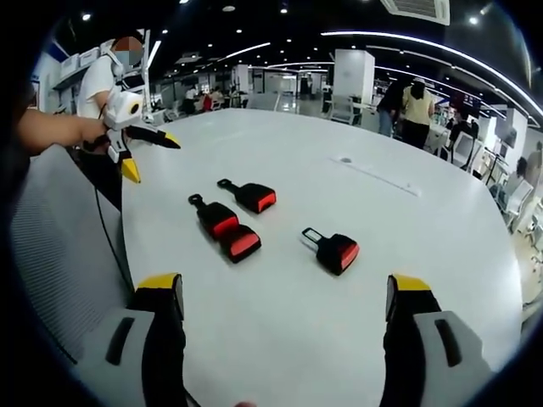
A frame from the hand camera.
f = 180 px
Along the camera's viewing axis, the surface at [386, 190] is 44 cm out.
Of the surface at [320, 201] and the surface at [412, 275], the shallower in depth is the surface at [412, 275].
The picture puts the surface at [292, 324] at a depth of 18 cm.
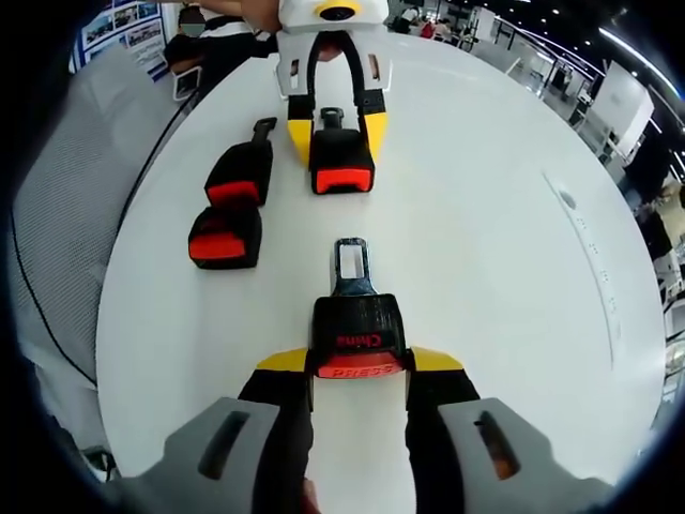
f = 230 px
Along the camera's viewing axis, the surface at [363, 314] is 12 cm out.
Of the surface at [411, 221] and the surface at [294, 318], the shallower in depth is the surface at [294, 318].
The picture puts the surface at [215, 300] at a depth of 14 cm.
